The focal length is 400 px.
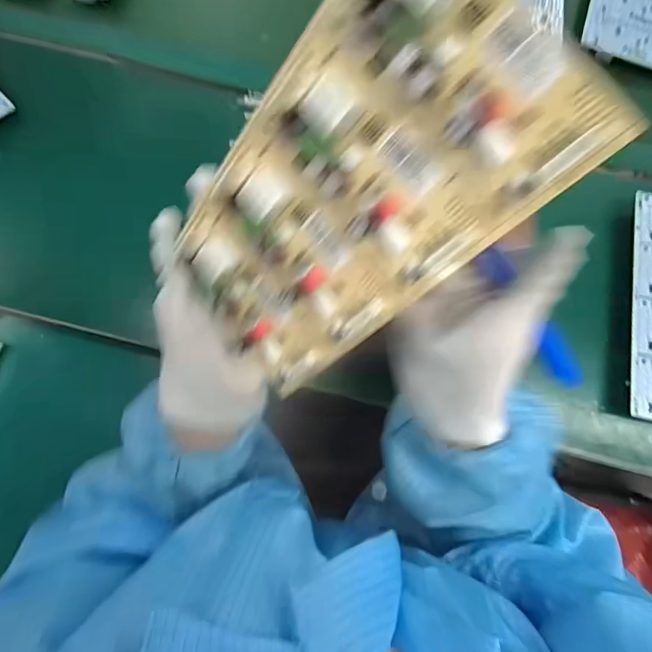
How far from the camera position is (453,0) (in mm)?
137

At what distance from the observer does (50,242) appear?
586 mm

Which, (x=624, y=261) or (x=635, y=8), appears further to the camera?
(x=635, y=8)

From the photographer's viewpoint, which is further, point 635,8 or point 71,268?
point 71,268

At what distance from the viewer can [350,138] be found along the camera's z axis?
175mm

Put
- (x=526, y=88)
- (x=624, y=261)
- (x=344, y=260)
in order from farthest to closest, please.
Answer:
1. (x=624, y=261)
2. (x=344, y=260)
3. (x=526, y=88)

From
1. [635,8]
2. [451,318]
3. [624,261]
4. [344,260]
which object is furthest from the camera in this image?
[635,8]

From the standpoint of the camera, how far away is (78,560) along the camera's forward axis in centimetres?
26.0

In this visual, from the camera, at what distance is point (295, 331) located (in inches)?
9.47

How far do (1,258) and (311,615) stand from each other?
608 millimetres

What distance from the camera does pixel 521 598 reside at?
0.926 ft

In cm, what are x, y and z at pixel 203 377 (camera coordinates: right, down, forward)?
(-7.6, 2.9, 25.5)

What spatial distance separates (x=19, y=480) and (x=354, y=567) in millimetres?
438

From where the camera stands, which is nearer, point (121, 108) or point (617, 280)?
point (617, 280)

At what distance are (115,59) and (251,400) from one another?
21.57 inches

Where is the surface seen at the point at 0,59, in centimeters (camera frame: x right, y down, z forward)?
(-38.6, -31.9, 45.8)

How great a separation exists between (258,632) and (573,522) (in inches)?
10.00

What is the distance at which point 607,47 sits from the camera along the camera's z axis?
16.67 inches

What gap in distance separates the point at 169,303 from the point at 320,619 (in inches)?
7.40

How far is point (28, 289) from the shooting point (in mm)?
596

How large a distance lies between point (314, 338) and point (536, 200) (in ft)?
0.440

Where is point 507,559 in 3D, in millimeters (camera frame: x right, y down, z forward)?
(125, 156, 286)

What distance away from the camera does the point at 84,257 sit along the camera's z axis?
0.625 m
